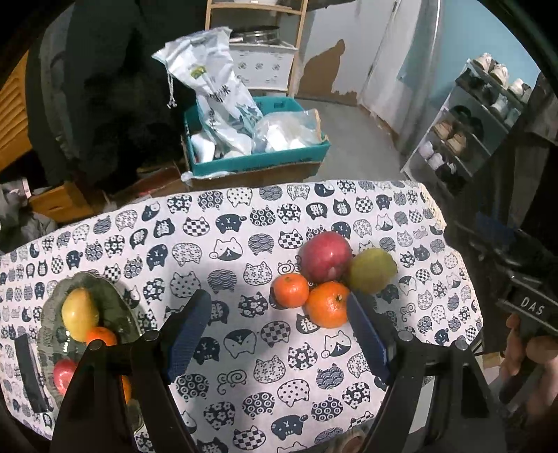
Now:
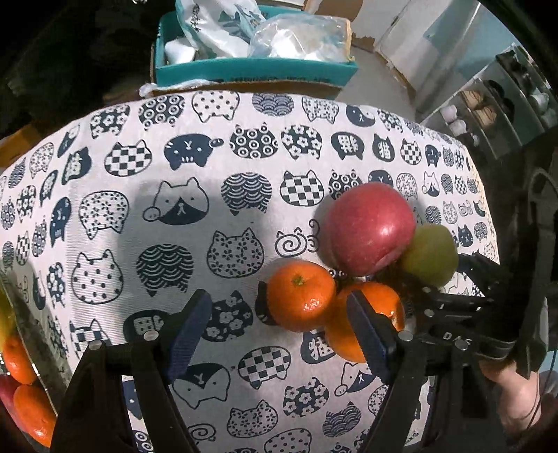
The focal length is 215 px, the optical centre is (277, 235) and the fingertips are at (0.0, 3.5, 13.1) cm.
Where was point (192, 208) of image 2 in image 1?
[234, 252]
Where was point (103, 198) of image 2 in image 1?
[186, 246]
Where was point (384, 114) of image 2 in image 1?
[342, 183]
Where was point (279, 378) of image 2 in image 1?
[284, 341]
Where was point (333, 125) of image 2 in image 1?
[307, 200]
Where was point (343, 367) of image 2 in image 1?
[325, 338]
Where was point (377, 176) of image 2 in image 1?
[338, 226]
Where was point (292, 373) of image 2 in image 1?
[292, 338]
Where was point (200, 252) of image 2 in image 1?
[239, 273]
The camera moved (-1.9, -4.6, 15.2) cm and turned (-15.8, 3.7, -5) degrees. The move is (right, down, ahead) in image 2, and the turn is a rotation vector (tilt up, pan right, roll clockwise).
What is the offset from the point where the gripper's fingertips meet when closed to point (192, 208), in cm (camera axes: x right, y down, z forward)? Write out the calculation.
Match in image 1: (234, 252)
Lens distortion: too large to triangulate
Depth by eye ≈ 14.7 cm
Right of the camera ≈ -6.2 cm
Down from the camera ≈ -1.9 cm
From the fingertips = (right, down, depth) - fingertips = (-6.2, -1.9, 14.7) - (0.0, 3.5, 13.1) = (-6.2, -5.4, 1.6) cm
If I closed now, would that point be between the fingertips? no
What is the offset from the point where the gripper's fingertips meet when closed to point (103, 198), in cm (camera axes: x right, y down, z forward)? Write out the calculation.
Match in image 1: (186, 246)
Lens distortion: too large to triangulate
Depth by eye ≈ 11.5 cm
Right of the camera ≈ -12.6 cm
Down from the camera ≈ -2.7 cm
From the fingertips = (right, down, depth) - fingertips = (-12.6, -2.7, 11.5) - (0.0, 3.5, 13.1) = (-12.6, -6.2, -1.6) cm
If I closed now, would that point be between the fingertips? no
